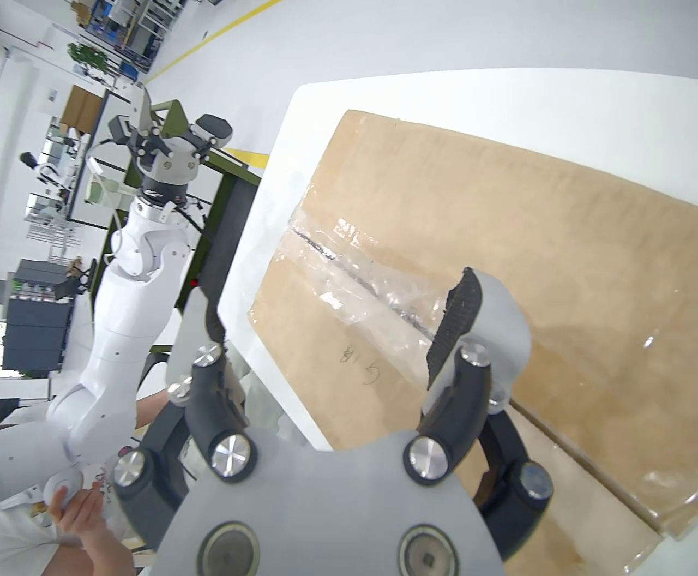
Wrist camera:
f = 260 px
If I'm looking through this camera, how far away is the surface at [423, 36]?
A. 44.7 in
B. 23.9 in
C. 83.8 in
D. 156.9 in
A. 44.7 in
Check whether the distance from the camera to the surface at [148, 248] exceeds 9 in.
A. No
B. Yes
B. Yes
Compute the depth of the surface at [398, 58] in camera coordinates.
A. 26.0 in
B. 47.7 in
B. 47.7 in
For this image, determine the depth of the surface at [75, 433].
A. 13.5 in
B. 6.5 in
A. 13.5 in
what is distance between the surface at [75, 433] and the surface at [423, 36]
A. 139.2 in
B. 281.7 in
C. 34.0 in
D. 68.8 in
D. 68.8 in
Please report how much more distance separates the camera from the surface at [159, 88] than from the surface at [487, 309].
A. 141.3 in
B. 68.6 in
A. 141.3 in
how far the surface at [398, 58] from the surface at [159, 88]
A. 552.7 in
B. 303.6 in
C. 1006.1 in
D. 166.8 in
D. 166.8 in
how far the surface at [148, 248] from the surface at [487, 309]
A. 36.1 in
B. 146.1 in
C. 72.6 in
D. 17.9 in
D. 17.9 in
